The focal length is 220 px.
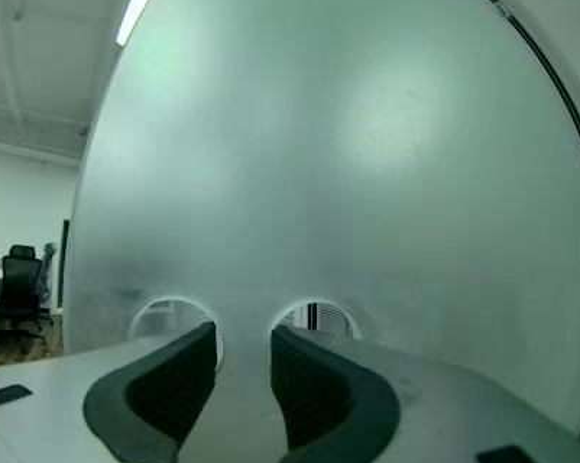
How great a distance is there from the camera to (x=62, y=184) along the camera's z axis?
262.6cm

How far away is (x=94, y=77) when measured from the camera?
1.815 m

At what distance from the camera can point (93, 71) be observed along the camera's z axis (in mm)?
1729

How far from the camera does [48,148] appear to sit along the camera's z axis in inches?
88.32

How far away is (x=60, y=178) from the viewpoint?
2594mm

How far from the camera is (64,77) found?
1.573 m

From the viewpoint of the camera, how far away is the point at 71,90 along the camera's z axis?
1.812 metres

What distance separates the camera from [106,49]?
1.536m

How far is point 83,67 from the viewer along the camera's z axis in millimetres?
1596
